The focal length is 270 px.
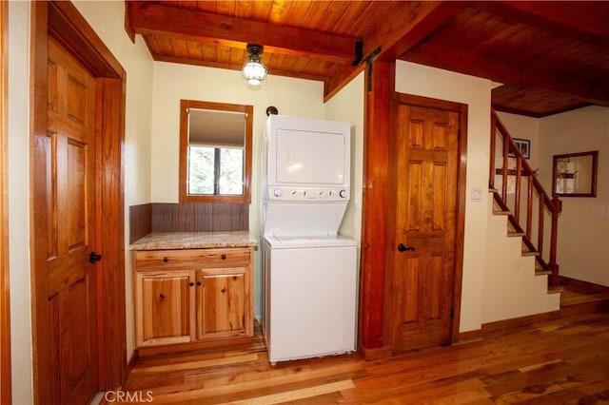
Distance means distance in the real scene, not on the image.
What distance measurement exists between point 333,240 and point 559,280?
3.85m

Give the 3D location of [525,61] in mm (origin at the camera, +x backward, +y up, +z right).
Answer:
(-2396, 1273, 1994)

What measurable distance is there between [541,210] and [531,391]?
205cm

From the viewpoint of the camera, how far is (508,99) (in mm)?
3414

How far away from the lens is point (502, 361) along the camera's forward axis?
6.97 ft

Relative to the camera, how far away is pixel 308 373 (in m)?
1.95

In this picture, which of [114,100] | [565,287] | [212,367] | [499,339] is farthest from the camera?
[565,287]

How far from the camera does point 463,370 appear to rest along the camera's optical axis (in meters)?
2.01

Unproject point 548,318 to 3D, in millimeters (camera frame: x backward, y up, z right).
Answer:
(-2852, -1240, 2617)

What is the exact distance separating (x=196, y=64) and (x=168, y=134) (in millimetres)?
737

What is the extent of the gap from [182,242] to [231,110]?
141cm

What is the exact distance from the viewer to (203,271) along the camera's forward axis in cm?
212

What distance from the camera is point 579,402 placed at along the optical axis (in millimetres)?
1695

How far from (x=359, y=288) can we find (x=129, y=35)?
8.20ft

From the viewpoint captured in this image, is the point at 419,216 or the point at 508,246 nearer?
the point at 419,216

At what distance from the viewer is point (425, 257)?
2258 mm

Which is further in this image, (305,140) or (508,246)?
(508,246)

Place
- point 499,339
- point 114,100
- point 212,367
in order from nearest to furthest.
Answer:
point 114,100 < point 212,367 < point 499,339

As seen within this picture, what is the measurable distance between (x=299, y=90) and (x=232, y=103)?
723mm

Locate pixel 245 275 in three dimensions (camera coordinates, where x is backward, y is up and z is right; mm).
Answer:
(-2207, -604, -494)

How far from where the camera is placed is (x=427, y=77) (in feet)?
7.23

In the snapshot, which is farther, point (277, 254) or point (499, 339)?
point (499, 339)

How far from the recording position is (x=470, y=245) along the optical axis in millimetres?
2387
